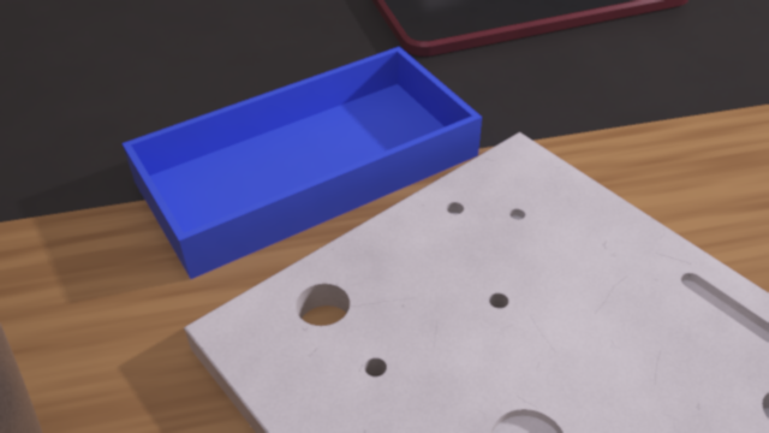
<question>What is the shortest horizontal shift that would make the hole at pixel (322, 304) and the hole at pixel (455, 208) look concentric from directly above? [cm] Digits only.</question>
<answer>6.1</answer>
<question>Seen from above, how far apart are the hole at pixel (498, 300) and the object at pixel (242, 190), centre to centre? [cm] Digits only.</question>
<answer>10.0</answer>
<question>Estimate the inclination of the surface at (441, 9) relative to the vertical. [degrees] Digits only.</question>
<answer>90</answer>
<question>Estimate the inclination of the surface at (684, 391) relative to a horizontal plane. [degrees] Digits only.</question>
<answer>0</answer>
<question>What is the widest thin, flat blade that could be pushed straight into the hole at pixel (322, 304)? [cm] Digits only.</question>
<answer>1.7</answer>
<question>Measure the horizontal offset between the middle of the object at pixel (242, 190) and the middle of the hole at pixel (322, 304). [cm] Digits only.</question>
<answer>7.8</answer>
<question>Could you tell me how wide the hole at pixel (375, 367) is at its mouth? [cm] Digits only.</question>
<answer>0.7</answer>
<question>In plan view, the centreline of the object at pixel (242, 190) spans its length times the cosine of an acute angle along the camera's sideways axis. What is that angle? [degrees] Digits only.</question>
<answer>32</answer>
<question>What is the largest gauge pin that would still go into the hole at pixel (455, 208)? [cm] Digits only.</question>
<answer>0.6</answer>
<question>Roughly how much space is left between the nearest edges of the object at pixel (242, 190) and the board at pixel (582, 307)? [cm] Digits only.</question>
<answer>0.9</answer>
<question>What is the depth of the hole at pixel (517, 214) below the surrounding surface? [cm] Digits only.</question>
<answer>0.4</answer>
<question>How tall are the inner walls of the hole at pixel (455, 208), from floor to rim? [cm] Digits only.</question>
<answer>0.5</answer>
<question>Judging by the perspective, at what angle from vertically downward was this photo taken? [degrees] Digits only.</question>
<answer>46</answer>
